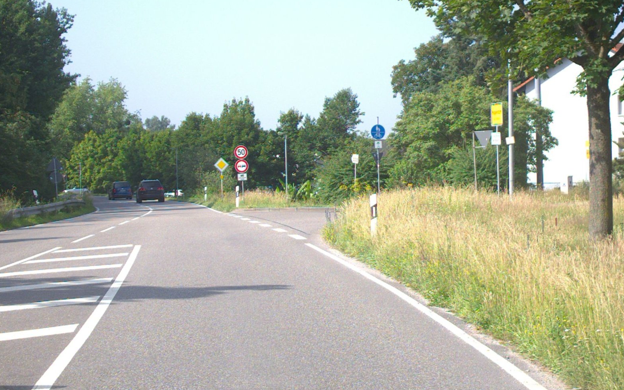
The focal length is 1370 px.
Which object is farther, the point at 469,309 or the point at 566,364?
the point at 469,309

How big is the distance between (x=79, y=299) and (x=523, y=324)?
515 centimetres

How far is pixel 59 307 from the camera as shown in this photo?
553 inches

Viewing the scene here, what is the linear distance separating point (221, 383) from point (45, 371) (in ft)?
4.26

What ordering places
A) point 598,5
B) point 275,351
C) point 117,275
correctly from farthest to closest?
point 598,5
point 117,275
point 275,351

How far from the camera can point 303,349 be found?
11.0 metres

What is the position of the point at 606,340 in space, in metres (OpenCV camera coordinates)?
(2.17, 1.06, 10.09)

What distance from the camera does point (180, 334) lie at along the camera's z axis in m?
11.8

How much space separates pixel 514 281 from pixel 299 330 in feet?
8.65

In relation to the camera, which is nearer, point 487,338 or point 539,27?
point 487,338

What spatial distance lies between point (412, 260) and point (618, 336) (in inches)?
374

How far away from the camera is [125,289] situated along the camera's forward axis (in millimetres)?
16170

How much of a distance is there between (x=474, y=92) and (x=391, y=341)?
52.2m

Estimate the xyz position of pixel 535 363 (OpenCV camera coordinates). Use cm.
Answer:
(168, 126, 1026)

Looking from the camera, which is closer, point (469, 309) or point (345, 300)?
point (469, 309)

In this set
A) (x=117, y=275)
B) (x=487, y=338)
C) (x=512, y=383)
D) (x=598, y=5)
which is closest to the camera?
(x=512, y=383)

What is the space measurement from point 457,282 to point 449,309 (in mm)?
1557

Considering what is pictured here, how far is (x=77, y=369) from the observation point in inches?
390

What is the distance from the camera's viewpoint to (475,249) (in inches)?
608

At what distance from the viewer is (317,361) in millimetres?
10203

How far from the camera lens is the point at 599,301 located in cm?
1158

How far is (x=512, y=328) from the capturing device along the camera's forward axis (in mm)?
12348

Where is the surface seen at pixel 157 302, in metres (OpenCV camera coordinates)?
(-1.65, 1.14, 14.63)
